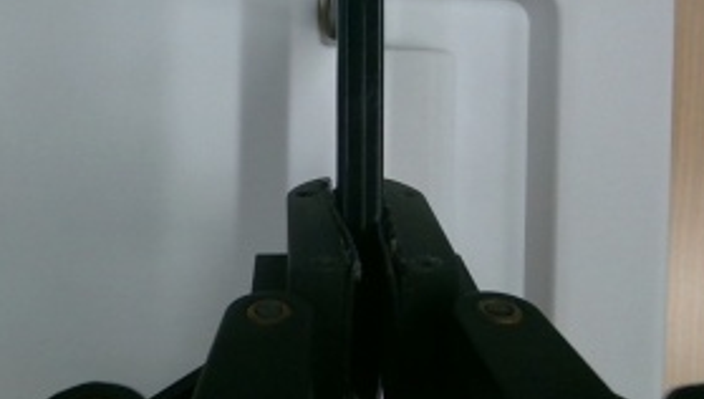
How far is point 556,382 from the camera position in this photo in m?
0.062

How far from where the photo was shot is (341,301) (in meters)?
0.078

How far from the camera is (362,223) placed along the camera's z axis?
92 millimetres

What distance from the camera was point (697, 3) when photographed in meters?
0.342

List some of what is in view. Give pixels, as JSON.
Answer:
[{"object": "black handle", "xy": [359, 56]}]

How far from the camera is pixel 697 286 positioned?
1.147 feet

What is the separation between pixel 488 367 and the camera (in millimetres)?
64

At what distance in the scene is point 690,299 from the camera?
34.9 centimetres

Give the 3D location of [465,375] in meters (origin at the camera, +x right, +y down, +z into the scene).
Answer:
(0.014, 0.022, 0.071)

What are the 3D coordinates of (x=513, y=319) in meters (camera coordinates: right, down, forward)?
(0.021, 0.016, 0.073)

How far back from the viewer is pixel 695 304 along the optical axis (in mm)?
350
